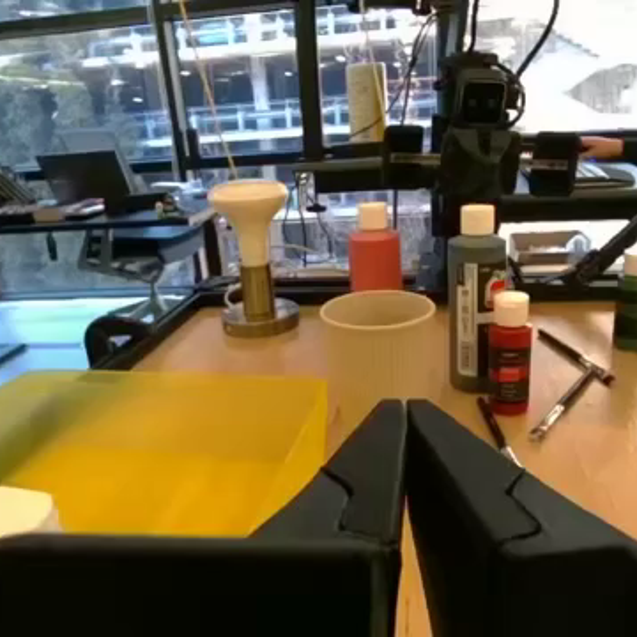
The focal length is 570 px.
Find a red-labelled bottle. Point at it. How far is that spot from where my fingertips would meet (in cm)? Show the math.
Where the fingertips would meet: at (400, 424), depth ≈ 11.0 cm
Red-labelled bottle: at (508, 333), depth ≈ 44.8 cm
Ahead = object depth - fingertip depth = 44.8 - 11.0 = 33.8 cm
Right of the fingertips ≈ 11.6 cm
Down from the fingertips ≈ -1.2 cm
Distance = √(ahead² + right² + down²) = √(33.8² + 11.6² + (-1.2)²) = 35.8 cm
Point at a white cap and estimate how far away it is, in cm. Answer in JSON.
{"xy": [476, 213], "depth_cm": 47.1}
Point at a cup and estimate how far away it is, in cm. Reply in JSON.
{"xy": [386, 353], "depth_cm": 38.9}
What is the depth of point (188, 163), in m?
3.52
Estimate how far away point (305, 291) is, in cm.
79.6
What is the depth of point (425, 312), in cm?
42.5
